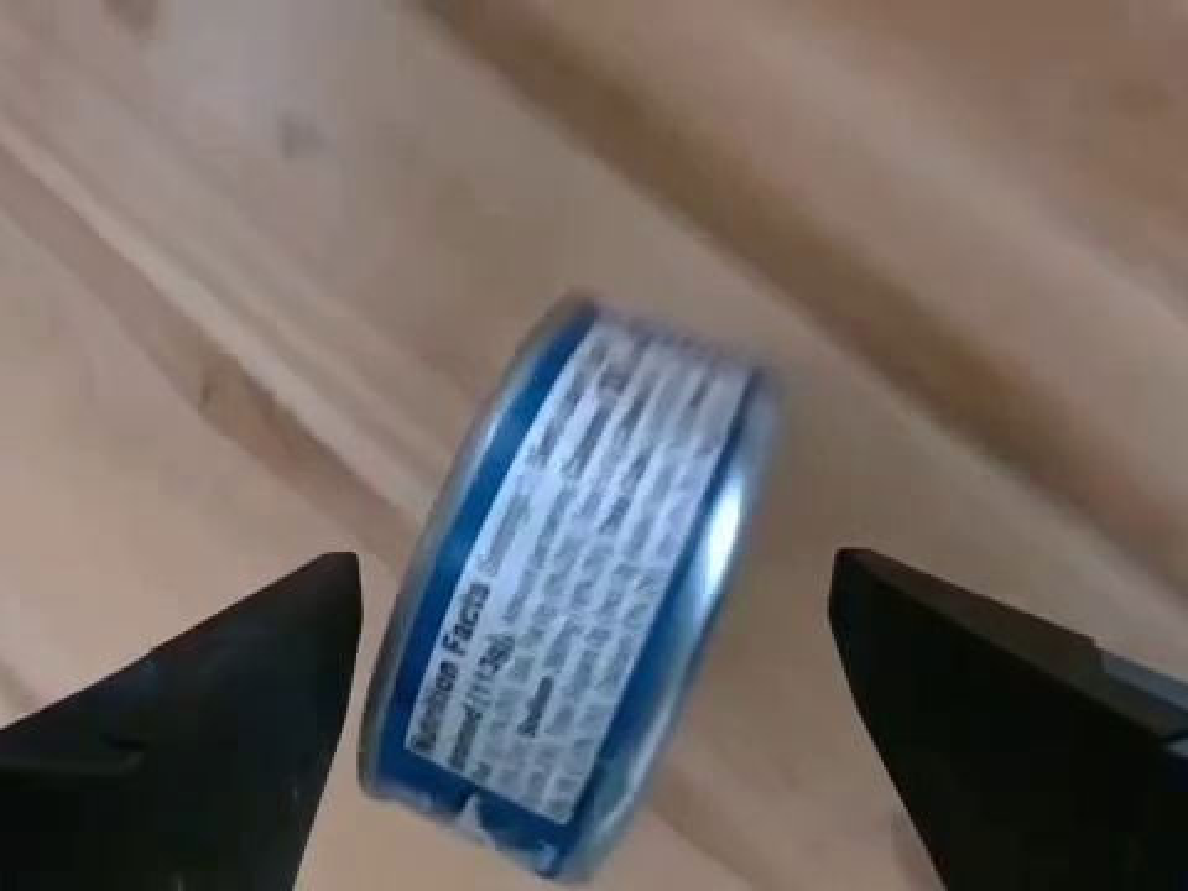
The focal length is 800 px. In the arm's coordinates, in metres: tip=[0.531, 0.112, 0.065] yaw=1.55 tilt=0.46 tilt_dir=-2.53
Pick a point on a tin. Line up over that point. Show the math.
Tin: at (575, 582)
Going straight down, the gripper lands at: (609, 583)
Error right in the picture ≈ -0.001 m
Error up in the picture ≈ 0.002 m
Picture right, in the arm's axes = (cos(yaw), sin(yaw)) = (cos(1.55), sin(1.55)) = (0.021, 1.000)
Picture up, in the arm's axes = (-sin(yaw), cos(yaw)) = (-1.000, 0.021)
Move = error right · picture right + error up · picture up = -0.001 · (0.021, 1.000) + 0.002 · (-1.000, 0.021) = (-0.002, -0.001) m
Goal = tip + move = (0.531, 0.112) + (-0.002, -0.001) = (0.529, 0.111) m
Distance to move = √((-0.002)² + (-0.001)²) = 0.002 m
Already lined up (within 0.02 m)? 0.002 < 0.02, so yes
